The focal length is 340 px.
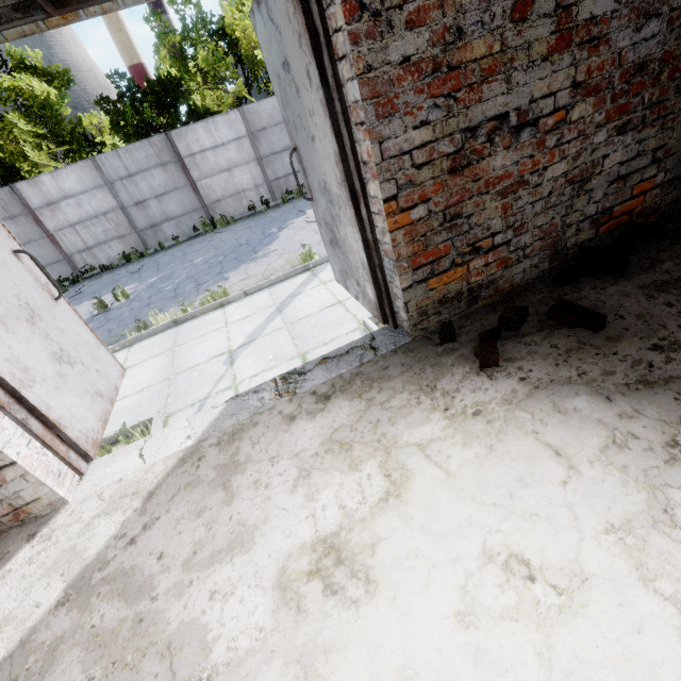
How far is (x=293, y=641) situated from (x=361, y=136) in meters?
2.24

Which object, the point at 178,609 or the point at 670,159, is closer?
the point at 178,609

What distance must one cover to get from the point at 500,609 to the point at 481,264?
1.90m

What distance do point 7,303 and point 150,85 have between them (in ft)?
62.7

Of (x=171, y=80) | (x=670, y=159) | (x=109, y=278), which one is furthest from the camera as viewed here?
(x=171, y=80)

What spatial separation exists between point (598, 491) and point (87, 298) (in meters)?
13.6

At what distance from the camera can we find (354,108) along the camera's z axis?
173 cm

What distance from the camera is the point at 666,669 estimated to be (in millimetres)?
922

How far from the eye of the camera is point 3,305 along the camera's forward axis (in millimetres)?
2172

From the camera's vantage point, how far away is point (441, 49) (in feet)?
5.41

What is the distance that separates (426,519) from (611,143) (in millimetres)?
2616

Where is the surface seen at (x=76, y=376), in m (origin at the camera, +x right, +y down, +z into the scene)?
(-1.98, 0.27, 2.55)

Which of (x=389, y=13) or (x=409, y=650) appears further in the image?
(x=389, y=13)

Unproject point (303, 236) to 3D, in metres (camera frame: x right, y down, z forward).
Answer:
(-1.05, -2.97, 9.73)

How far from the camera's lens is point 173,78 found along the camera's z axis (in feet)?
53.4

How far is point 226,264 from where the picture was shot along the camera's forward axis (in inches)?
383

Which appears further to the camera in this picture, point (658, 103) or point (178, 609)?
point (658, 103)

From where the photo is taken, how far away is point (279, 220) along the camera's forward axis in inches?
485

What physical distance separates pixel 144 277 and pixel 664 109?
1251 centimetres

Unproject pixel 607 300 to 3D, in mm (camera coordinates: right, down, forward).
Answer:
(1697, -254, 2168)

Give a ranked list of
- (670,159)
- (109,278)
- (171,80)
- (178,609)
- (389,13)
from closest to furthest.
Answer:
(178,609) < (389,13) < (670,159) < (109,278) < (171,80)

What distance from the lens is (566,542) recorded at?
1.21 meters

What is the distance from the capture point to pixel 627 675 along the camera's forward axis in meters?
0.93
